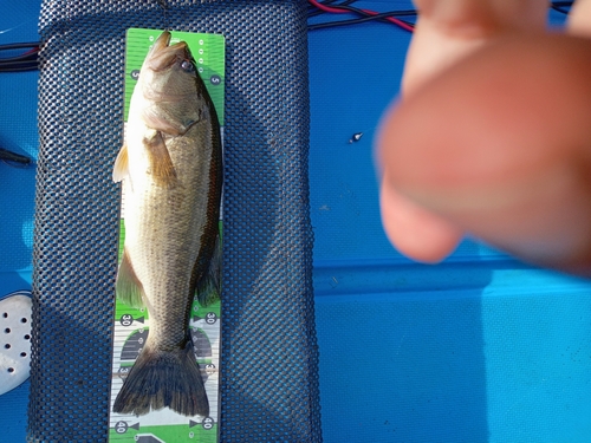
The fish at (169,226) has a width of 0.094 metres.
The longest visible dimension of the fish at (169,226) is 0.380 metres.
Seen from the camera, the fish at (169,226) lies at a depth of 0.625 metres.
